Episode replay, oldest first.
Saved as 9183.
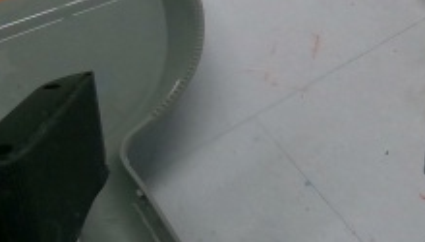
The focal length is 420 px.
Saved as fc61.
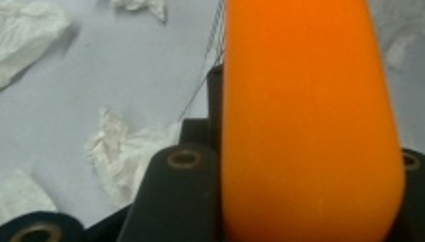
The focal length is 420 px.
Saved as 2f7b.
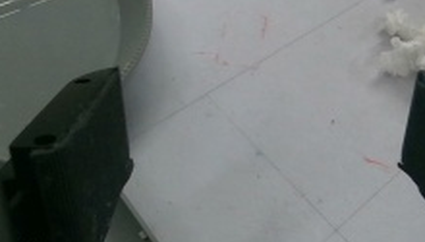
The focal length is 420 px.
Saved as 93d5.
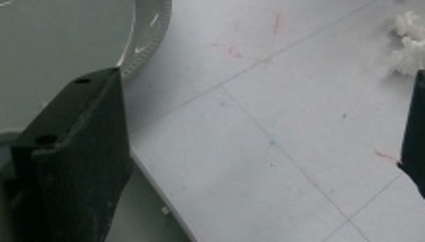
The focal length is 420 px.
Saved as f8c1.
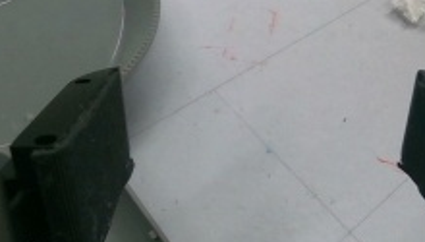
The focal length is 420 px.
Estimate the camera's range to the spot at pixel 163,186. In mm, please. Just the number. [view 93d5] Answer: 185
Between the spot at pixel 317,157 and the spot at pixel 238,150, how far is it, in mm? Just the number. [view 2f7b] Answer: 39
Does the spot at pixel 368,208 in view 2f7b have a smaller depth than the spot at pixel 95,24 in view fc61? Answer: yes
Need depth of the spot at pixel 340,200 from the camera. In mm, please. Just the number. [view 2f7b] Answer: 188
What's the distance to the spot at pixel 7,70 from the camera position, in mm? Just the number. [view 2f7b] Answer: 224
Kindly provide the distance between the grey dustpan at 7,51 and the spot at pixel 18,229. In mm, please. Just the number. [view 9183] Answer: 179
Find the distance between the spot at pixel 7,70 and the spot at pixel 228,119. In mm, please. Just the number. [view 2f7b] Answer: 117
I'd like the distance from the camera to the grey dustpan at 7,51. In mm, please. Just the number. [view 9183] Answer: 227
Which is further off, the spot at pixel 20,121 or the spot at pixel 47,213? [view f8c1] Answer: spot at pixel 20,121
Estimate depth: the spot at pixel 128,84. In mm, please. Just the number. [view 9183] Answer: 217
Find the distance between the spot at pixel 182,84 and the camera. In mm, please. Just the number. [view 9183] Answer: 178
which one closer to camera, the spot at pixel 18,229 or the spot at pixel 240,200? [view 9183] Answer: spot at pixel 18,229
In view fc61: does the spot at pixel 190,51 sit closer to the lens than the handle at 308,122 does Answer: no
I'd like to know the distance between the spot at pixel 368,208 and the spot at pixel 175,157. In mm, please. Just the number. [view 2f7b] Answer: 92
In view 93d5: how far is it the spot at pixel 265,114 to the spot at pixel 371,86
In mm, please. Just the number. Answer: 66
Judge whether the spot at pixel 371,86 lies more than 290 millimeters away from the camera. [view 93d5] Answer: no
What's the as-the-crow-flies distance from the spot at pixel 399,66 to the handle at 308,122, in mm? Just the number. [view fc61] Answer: 167
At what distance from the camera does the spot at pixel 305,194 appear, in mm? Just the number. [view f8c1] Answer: 181
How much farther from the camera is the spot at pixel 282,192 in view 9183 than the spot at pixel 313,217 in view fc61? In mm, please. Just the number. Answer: 124
